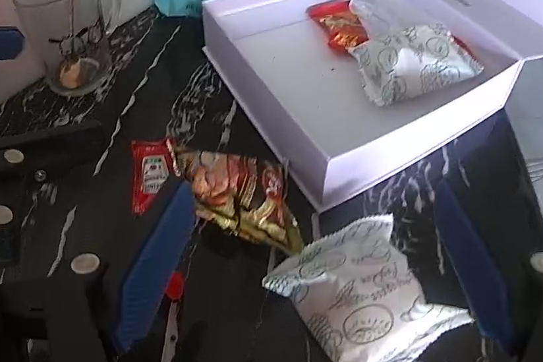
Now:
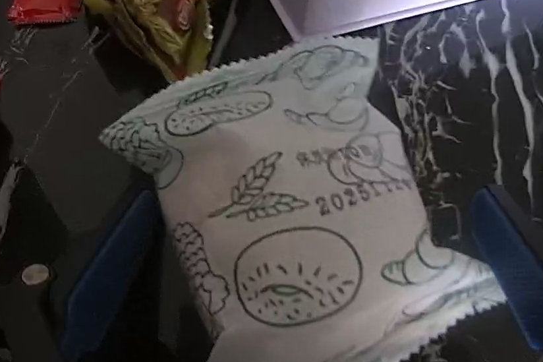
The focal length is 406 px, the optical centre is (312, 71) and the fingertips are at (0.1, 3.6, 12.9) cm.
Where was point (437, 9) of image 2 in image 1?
[399, 171]
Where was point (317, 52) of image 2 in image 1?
[361, 225]
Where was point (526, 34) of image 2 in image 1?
[460, 171]
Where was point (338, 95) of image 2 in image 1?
[374, 245]
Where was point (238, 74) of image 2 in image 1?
[323, 243]
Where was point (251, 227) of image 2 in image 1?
[347, 309]
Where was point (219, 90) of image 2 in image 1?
[317, 253]
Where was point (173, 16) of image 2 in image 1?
[277, 221]
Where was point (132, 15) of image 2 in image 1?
[255, 226]
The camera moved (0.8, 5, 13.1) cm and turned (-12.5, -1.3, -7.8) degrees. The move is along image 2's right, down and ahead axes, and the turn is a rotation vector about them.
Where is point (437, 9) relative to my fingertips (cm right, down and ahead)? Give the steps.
In image 1: (399, 171)
Lens distortion: too large to triangulate
Estimated depth ≈ 19.3 cm
Right of the camera ≈ 6.2 cm
Down from the camera ≈ -3.1 cm
From the fingertips = (right, down, depth) − fingertips = (6.2, -3.1, 19.3) − (0.1, 3.6, 12.9) = (6.1, -6.7, 6.4) cm
If I closed now, would that point be between the fingertips? no
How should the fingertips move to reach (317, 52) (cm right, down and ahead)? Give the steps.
In image 1: (361, 225)
Lens distortion: too large to triangulate
Estimated depth ≈ 12.2 cm
Right of the camera = (x − centre x) × depth ÷ focal length = (317 − 312) × 12.2 ÷ 406 = 0.2 cm
Down from the camera = (y − centre y) × depth ÷ focal length = (52 − 71) × 12.2 ÷ 406 = -0.6 cm
From the fingertips = (right, down, depth) − fingertips = (0.2, -0.6, 12.2) − (0.1, 3.6, 12.9) = (0.1, -4.2, -0.7) cm
If I closed now, would that point be between the fingertips? no
